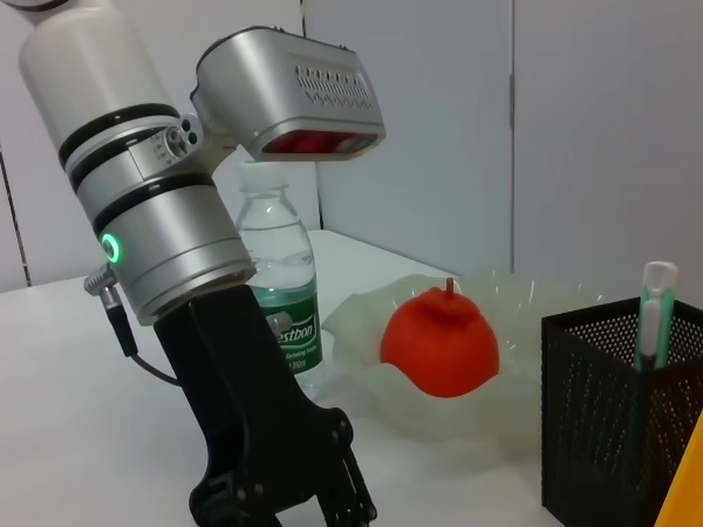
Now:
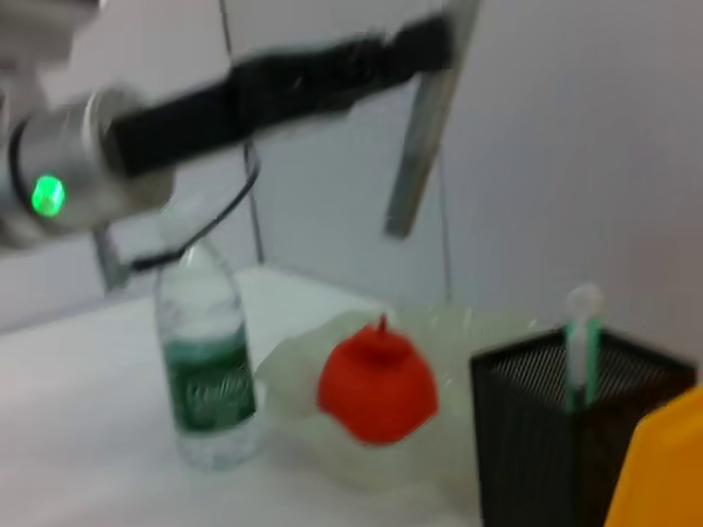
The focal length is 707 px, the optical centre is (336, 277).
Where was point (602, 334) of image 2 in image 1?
[676, 306]
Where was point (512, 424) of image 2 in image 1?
[581, 382]
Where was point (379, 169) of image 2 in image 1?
[452, 136]
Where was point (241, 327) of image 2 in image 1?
[313, 280]
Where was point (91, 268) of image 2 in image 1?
hidden
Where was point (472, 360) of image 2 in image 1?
[544, 321]
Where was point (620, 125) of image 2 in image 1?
out of view
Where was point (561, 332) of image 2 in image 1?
[635, 301]
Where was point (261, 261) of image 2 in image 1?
[322, 228]
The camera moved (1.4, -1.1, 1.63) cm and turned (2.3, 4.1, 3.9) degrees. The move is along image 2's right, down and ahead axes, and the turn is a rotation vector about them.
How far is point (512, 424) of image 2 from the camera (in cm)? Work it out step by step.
Same point in image 1: (581, 382)
Lens distortion: small
With the camera's turn undone = (581, 382) rotated by (-2.3, -4.1, -3.9) degrees = (534, 394)
Shift in y = 394 - 424 = -30 px
Pixels from centre = 394 - 277 = 117 px
Depth = (focal length * move down - pixels from centre * move ahead) / shift = (707 * (-1.1) - 117 * 1.63) / (-30) = (-777.7 - 190.71) / (-30) = -968.41 / (-30) = 32.3 cm
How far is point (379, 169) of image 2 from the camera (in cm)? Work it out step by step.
Same point in image 1: (452, 136)
Lens distortion: small
With the camera's turn undone = (452, 136) rotated by (-2.3, -4.1, -3.9) degrees = (391, 161)
Shift in x = 391 - 379 = 12 px
Pixels from centre = 391 - 336 = 55 px
Depth = (focal length * move right - pixels from centre * move ahead) / shift = (707 * 1.4 - 55 * 1.63) / 12 = (989.8 - 89.65) / 12 = 900.15 / 12 = 75.0 cm
